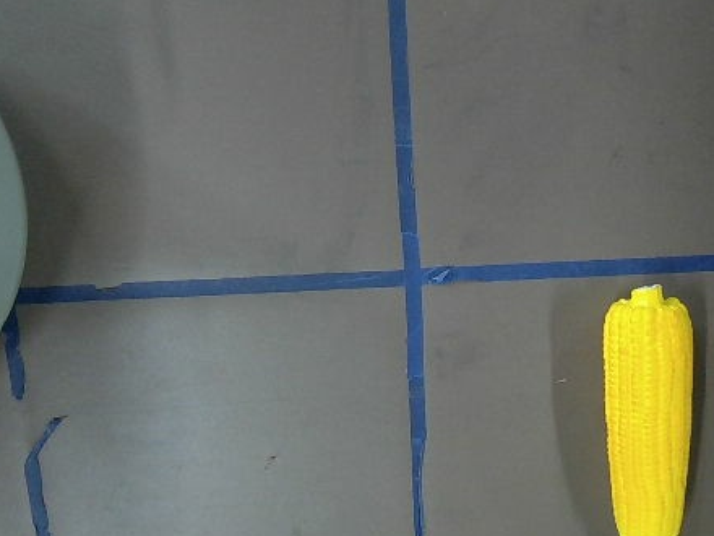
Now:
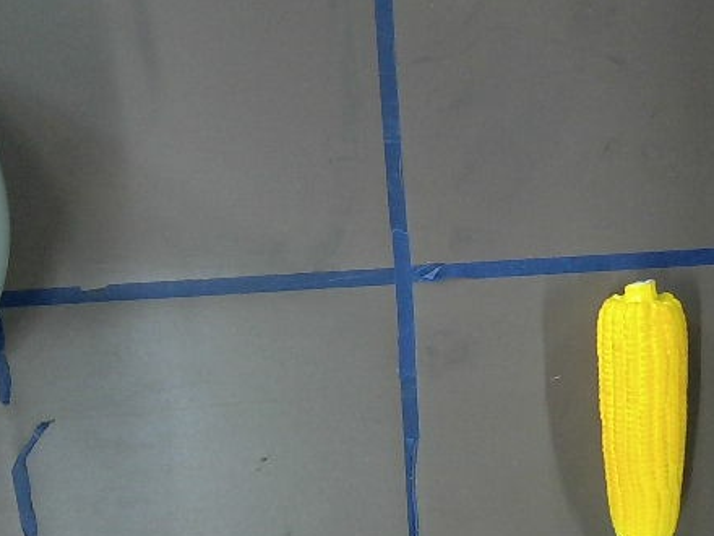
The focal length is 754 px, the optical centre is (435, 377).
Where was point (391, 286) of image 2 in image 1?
[401, 288]
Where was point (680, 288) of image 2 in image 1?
[686, 293]
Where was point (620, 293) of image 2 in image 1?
[627, 297]
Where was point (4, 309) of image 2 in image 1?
[19, 306]
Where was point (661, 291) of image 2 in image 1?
[667, 296]
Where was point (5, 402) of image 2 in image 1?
[19, 397]
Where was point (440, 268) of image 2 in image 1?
[449, 271]
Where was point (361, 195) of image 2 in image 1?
[372, 198]
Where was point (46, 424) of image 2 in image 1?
[58, 420]
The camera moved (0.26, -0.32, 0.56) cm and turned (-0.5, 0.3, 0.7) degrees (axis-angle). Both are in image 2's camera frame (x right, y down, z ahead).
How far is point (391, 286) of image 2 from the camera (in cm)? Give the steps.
Same point in image 1: (401, 288)
Lens distortion: small
With the camera's turn undone = (401, 288) rotated by (0.5, -0.3, -0.7) degrees = (396, 282)
Parallax in x = 396 - 391 = 5 px, too small to triangulate
Depth by eye ≈ 45.1 cm
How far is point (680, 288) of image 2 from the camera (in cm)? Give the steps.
Same point in image 1: (686, 293)
Lens distortion: small
With the camera's turn undone = (686, 293) rotated by (0.5, -0.3, -0.7) degrees = (681, 283)
Parallax in y = 283 - 288 = -5 px, too small to triangulate
Depth by eye ≈ 45.7 cm
